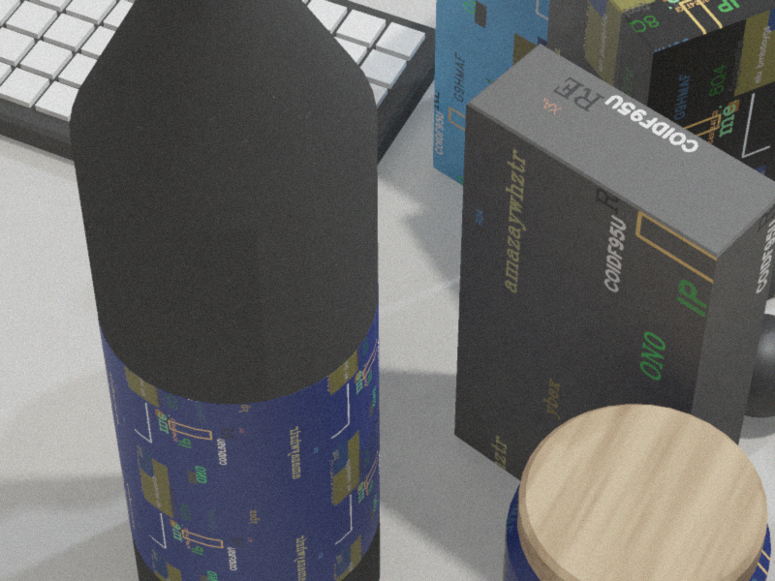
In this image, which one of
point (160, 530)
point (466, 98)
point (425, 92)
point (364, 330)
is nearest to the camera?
point (364, 330)

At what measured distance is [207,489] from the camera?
71.0cm

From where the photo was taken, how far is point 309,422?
0.692 m

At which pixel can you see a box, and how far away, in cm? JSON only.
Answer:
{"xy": [601, 262], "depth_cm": 72.4}

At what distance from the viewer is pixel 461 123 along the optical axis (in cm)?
91.7

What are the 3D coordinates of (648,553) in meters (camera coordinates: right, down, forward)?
(0.078, 0.079, 0.674)

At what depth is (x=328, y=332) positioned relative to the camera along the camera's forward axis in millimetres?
667

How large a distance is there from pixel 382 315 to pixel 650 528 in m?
0.241

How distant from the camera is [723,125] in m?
0.803

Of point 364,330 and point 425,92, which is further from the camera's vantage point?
point 425,92

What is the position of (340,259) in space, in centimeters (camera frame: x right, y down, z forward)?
(-1.4, -0.9, 64.8)

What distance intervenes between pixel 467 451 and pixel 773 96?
176 millimetres

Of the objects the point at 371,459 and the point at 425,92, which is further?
the point at 425,92

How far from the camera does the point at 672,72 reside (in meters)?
0.767

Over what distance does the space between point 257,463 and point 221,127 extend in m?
0.135

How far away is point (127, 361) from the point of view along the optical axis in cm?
68.1

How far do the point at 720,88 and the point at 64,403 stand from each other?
0.917ft

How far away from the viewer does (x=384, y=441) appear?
0.858m
